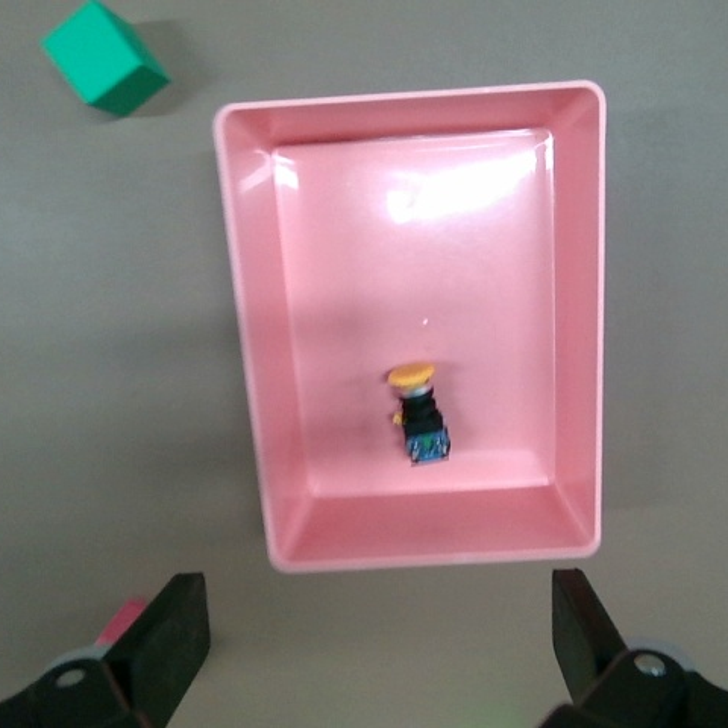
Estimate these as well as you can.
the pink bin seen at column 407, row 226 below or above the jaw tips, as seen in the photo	above
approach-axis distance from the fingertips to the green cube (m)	0.26
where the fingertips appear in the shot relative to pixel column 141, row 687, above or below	above
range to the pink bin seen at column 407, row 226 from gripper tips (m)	0.35
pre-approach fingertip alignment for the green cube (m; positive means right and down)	[-0.20, -0.25]
